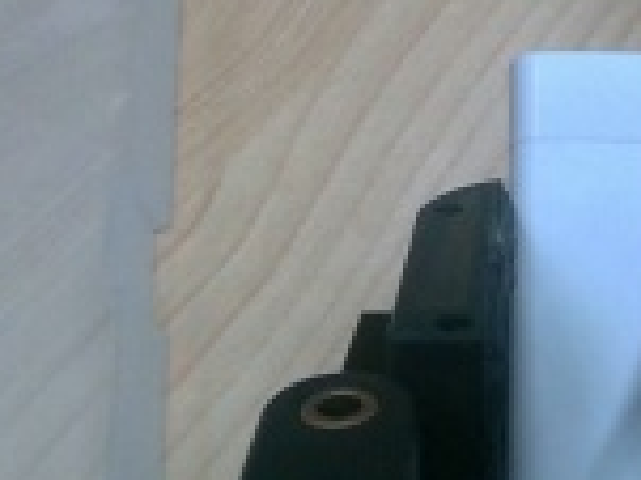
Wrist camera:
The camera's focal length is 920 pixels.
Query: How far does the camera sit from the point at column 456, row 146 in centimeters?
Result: 17.5 cm
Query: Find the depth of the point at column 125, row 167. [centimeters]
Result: 18.9 cm
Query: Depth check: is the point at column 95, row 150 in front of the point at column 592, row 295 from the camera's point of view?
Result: no
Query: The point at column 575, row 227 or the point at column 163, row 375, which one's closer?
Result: the point at column 575, row 227
